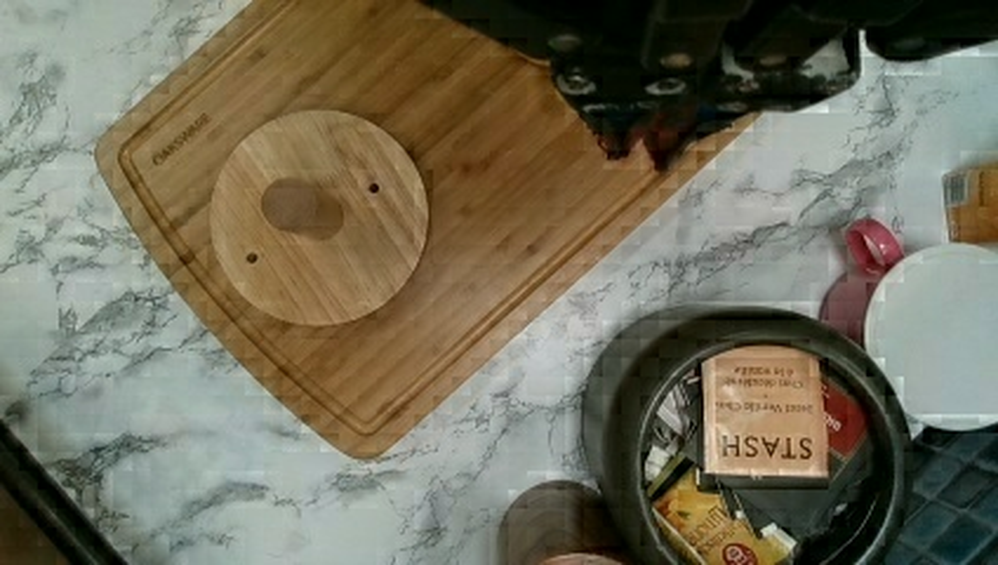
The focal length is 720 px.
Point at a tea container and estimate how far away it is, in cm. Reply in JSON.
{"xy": [754, 443], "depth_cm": 37.8}
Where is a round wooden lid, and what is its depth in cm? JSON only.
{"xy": [318, 215], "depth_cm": 41.9}
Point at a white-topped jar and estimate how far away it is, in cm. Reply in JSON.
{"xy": [935, 328], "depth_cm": 43.2}
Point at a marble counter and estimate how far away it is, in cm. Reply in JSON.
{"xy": [154, 389], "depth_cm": 51.5}
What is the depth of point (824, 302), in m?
0.513
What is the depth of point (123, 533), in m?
0.511
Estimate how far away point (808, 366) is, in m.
0.382
